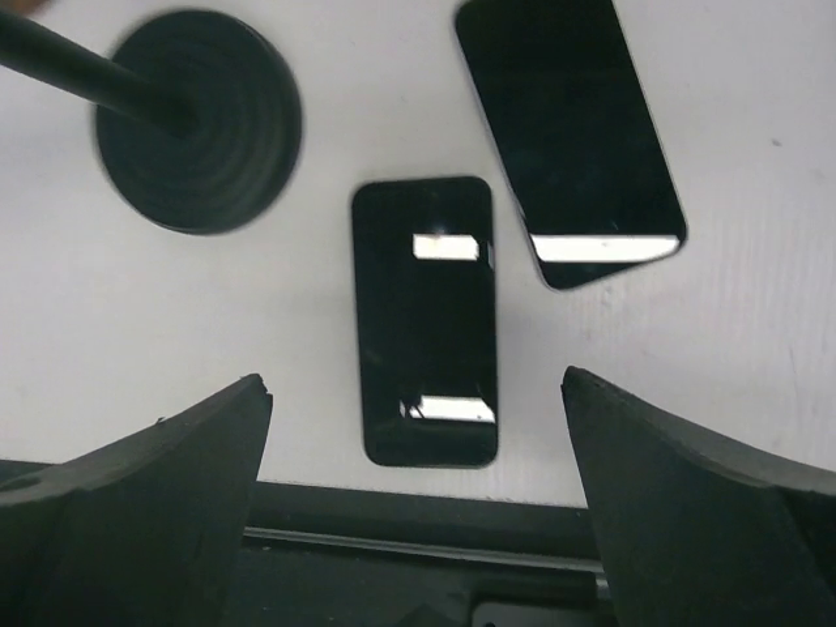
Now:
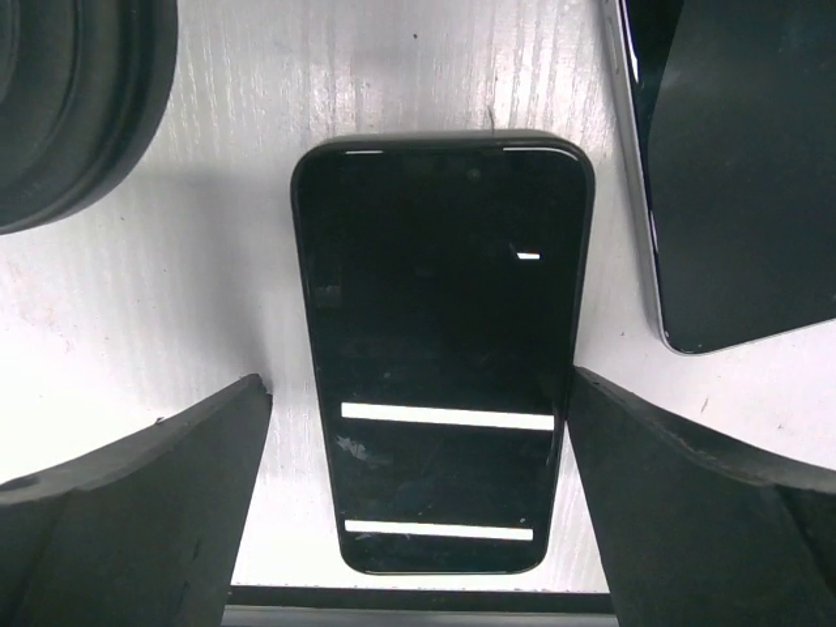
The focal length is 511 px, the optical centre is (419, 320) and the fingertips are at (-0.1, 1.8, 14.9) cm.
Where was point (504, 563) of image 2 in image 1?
[472, 455]
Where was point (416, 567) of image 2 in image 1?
[412, 459]
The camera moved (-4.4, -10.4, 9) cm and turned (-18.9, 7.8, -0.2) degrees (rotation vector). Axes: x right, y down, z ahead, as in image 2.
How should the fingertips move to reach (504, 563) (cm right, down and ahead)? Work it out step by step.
Match in image 1: (472, 455)
Lens distortion: small
Without the rotation = (472, 455) rotated by (18.9, -7.8, 0.2) degrees = (401, 283)
Parallax in y = 283 - 563 = -280 px
Pixels from centre = 283 - 320 = -37 px
Depth = (focal length × move down - pixels from centre × move ahead) / parallax = (511 × (-10.4) - (-37) × 9) / (-280) = (-5314.4 - (-333)) / (-280) = -4981.4 / (-280) = 17.8 cm
Right of the camera = (x - centre x) × depth / focal length = (504 - 419) × 17.8 / 511 = 3.0 cm
Down from the camera = (y - centre y) × depth / focal length = (563 - 320) × 17.8 / 511 = 8.5 cm
Offset = (right, down, depth) - fingertips = (3.0, 8.5, 17.8) - (-0.1, 1.8, 14.9) = (3.1, 6.7, 2.9) cm
Would closing now pinch that exact spot? no
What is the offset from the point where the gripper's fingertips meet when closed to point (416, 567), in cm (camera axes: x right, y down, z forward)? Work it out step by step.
Match in image 1: (412, 459)
Lens distortion: small
Without the rotation = (412, 459) rotated by (18.9, -7.8, 0.2) degrees = (342, 287)
Parallax in y = 287 - 567 = -280 px
Pixels from centre = 287 - 320 = -33 px
Depth = (focal length × move down - pixels from centre × move ahead) / parallax = (511 × (-10.4) - (-33) × 9) / (-280) = (-5314.4 - (-297)) / (-280) = -5017.4 / (-280) = 17.9 cm
Right of the camera = (x - centre x) × depth / focal length = (416 - 419) × 17.9 / 511 = -0.1 cm
Down from the camera = (y - centre y) × depth / focal length = (567 - 320) × 17.9 / 511 = 8.7 cm
Offset = (right, down, depth) - fingertips = (-0.1, 8.7, 17.9) - (-0.1, 1.8, 14.9) = (0.0, 6.9, 3.0) cm
Would closing now pinch that exact spot? no
